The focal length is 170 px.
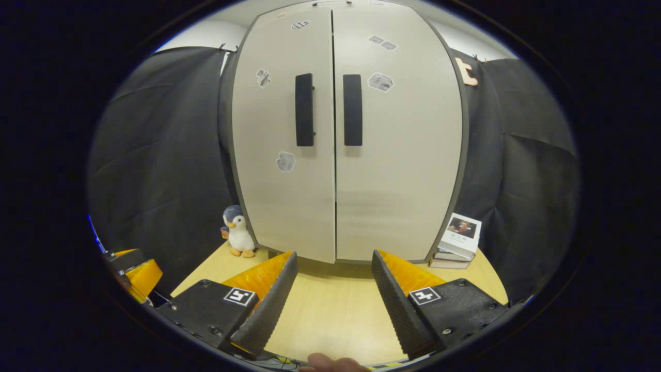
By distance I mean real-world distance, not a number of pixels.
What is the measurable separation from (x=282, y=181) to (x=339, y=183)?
124mm

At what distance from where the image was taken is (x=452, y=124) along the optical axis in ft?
0.731

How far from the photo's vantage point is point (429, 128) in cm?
23.9

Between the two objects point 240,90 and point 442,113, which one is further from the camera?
point 240,90

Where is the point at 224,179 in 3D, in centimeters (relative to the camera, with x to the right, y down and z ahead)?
(-74.7, -8.7, 96.9)

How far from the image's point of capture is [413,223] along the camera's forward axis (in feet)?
1.074

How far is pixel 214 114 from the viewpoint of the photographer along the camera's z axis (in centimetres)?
76.6

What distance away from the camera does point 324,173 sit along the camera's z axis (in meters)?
0.314

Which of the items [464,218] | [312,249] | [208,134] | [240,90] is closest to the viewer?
[240,90]

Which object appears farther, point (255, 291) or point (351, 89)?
point (351, 89)

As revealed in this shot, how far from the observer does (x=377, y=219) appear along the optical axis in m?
0.337

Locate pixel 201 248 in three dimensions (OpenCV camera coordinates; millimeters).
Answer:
(-921, 469, 814)

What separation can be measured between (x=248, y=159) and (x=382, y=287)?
378mm

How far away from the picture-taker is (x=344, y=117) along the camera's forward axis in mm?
256

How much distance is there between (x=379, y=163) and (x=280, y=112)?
22.4cm

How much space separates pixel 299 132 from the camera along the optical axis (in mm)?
285

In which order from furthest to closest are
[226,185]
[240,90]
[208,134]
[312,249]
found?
[226,185] > [208,134] > [312,249] > [240,90]

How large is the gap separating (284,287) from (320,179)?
0.809 ft

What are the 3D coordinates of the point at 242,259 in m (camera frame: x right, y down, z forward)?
(-0.362, 0.319, 0.546)

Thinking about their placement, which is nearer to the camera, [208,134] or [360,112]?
[360,112]

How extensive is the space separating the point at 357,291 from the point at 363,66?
24.33 inches

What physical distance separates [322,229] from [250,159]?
9.84 inches

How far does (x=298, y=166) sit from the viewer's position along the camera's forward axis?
1.058 feet
